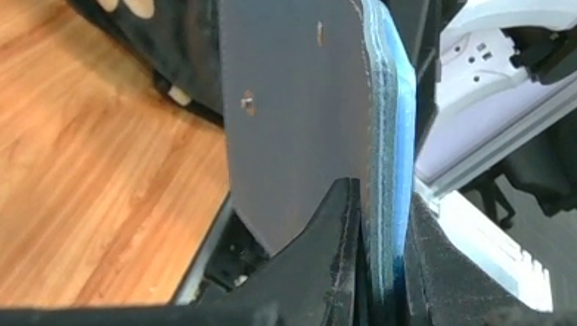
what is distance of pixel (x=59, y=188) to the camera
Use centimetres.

59.2 centimetres.

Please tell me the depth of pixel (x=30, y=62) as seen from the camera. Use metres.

0.645 metres.

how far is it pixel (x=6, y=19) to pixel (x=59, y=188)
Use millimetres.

188 millimetres.

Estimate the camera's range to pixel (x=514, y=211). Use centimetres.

310.2 centimetres.

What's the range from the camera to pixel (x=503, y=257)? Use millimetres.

1032 millimetres.

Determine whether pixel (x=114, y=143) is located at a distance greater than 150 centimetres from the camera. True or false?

False.

